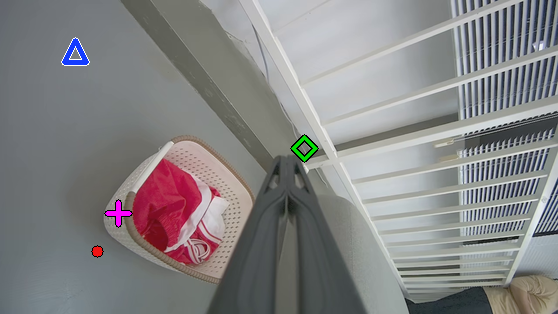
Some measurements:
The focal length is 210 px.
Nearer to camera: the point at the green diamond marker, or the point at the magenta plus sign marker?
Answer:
The point at the magenta plus sign marker
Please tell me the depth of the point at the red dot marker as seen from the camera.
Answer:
Approx. 36.5 cm
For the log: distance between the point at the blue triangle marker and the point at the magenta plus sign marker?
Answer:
Approx. 35.2 cm
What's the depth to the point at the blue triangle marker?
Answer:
Approx. 40.9 cm
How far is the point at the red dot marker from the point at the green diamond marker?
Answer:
Approx. 92.2 cm
